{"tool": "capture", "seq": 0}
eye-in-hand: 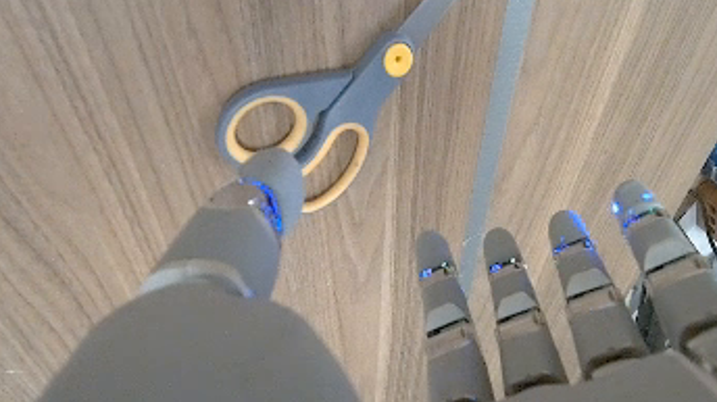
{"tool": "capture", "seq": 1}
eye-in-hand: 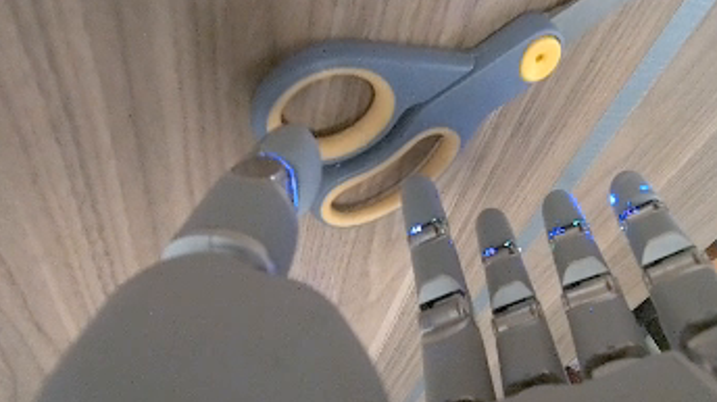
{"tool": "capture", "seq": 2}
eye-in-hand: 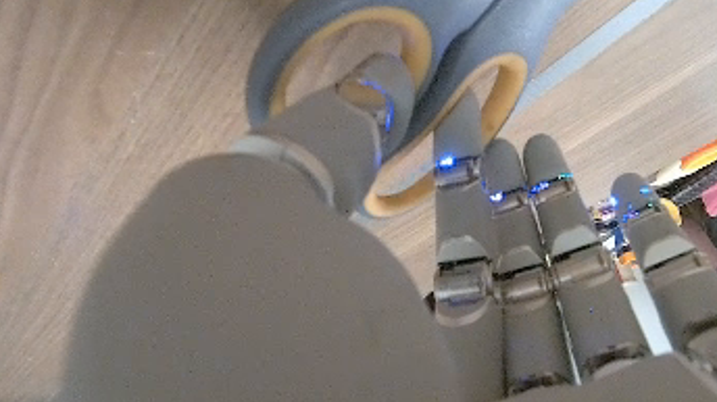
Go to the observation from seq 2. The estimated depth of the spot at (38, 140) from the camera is 18 centimeters.
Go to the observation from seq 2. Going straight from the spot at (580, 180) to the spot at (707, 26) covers 16 centimeters.
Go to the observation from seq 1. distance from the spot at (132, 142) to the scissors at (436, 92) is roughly 10 centimeters
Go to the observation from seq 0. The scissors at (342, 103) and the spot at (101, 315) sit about 20 centimeters from each other.
